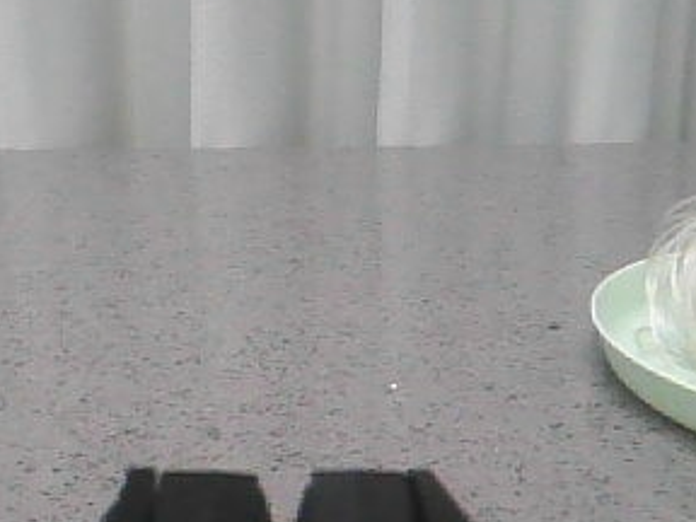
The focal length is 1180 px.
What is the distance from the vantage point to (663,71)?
818 mm

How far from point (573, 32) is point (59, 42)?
34.1 centimetres

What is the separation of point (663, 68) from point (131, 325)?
0.48 m

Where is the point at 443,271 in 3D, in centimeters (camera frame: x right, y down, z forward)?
(4.3, 0.5, 54.2)

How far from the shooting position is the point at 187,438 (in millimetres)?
379

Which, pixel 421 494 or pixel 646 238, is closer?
pixel 421 494

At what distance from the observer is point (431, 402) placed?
1.328 feet

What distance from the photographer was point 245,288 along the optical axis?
0.52m

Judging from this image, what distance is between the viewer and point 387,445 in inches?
14.70

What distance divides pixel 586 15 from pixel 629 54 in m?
0.04

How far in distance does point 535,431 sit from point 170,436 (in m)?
0.12

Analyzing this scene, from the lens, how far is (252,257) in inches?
22.18

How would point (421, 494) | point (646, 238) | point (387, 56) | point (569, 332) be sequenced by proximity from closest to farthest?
point (421, 494) < point (569, 332) < point (646, 238) < point (387, 56)

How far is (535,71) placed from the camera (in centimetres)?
80.9

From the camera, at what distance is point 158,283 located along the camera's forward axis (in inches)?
20.67

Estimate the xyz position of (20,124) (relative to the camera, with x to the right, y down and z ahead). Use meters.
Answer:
(-0.221, -0.092, 0.792)

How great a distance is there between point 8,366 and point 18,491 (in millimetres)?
98

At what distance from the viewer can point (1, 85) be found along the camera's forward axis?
78.6 centimetres

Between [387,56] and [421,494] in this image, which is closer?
[421,494]

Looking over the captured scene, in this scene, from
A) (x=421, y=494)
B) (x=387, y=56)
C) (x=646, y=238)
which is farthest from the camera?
(x=387, y=56)

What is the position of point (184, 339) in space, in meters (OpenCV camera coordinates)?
(-0.064, 0.031, 0.461)

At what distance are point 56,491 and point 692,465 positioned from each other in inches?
7.46
